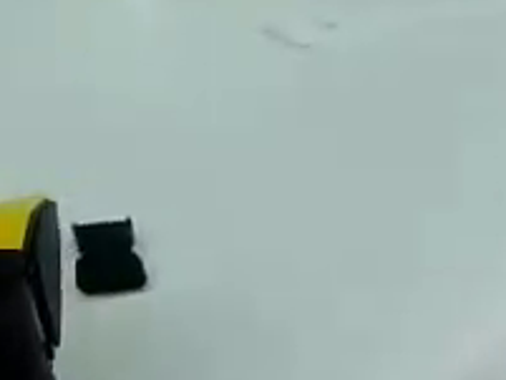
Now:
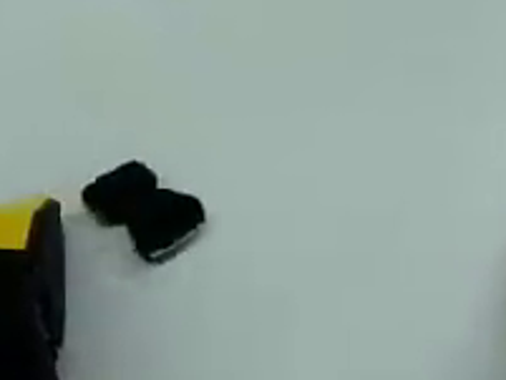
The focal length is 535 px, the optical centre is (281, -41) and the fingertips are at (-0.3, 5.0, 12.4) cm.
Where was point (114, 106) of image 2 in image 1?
[117, 164]
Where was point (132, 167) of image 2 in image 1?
[122, 225]
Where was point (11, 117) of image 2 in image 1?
[28, 162]
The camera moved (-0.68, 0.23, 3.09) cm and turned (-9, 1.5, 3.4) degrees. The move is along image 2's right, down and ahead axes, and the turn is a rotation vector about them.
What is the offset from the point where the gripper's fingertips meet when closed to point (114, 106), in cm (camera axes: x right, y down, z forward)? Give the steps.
Match in image 1: (117, 164)
Lens distortion: too large to triangulate
Depth by eye ≈ 17.3 cm
Right of the camera ≈ -5.7 cm
Down from the camera ≈ 5.1 cm
From the fingertips = (right, down, depth) - fingertips = (-5.7, 5.1, 17.3) - (-0.3, 5.0, 12.4) = (-5.4, 0.1, 4.9) cm
Between the fingers? no
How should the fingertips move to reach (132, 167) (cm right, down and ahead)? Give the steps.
Match in image 1: (122, 225)
Lens distortion: too large to triangulate
Depth by eye ≈ 13.1 cm
Right of the camera ≈ -4.0 cm
Down from the camera ≈ 5.5 cm
From the fingertips = (right, down, depth) - fingertips = (-4.0, 5.5, 13.1) - (-0.3, 5.0, 12.4) = (-3.7, 0.5, 0.7) cm
Between the fingers? maybe
